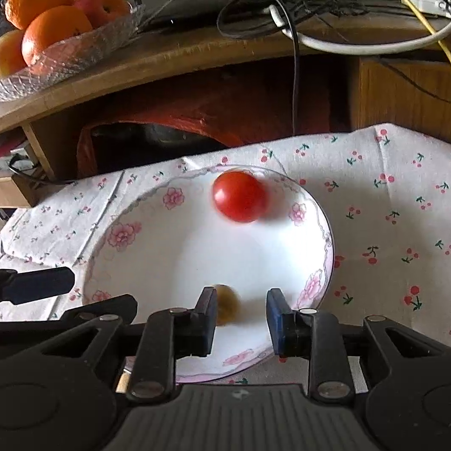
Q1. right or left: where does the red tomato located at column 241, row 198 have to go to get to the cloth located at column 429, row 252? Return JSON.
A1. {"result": "right"}

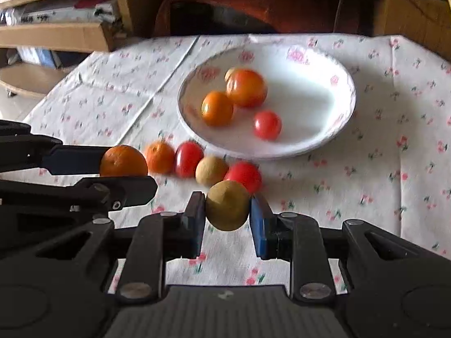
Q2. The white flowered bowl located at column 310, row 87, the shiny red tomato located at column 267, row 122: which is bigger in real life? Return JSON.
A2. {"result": "white flowered bowl"}

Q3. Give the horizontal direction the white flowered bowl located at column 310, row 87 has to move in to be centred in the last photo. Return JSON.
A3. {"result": "left"}

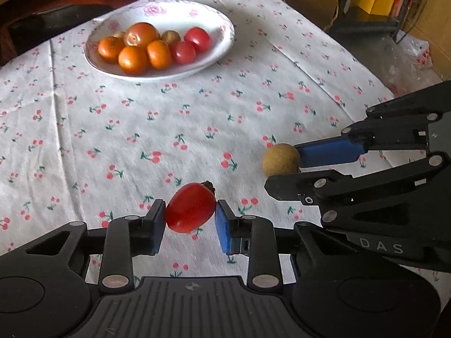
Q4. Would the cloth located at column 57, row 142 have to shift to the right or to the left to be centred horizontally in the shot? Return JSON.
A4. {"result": "right"}

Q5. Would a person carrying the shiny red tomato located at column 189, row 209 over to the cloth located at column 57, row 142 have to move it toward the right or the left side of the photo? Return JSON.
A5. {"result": "left"}

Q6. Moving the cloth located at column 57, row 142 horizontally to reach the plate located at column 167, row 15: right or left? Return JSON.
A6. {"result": "right"}

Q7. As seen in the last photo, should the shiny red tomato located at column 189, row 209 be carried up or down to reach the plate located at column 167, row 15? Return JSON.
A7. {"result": "up"}

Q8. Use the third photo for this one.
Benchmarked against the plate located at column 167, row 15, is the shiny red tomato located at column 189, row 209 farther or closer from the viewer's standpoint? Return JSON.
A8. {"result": "closer"}

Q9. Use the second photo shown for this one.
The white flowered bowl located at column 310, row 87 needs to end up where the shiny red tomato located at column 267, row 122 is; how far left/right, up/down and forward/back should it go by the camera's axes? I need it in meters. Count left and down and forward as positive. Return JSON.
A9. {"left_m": 0.057, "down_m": 0.041, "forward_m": -0.053}

